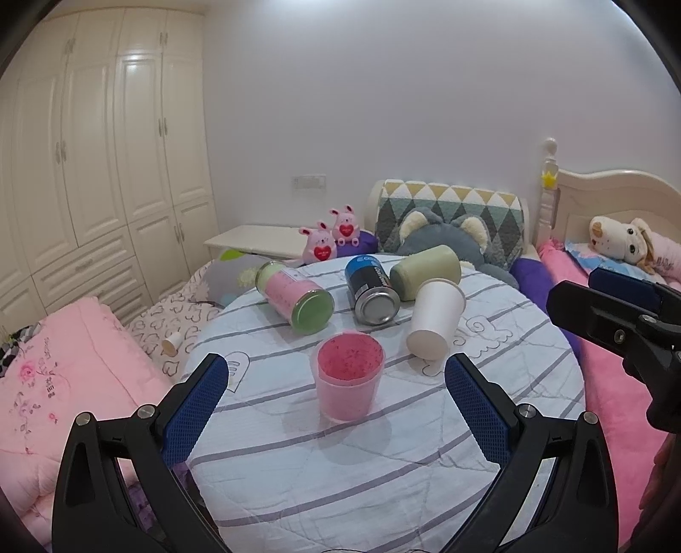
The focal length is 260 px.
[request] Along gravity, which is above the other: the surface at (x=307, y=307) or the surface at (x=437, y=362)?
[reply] the surface at (x=307, y=307)
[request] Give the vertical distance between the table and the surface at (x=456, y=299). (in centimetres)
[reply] 5.5 cm
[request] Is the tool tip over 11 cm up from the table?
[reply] yes
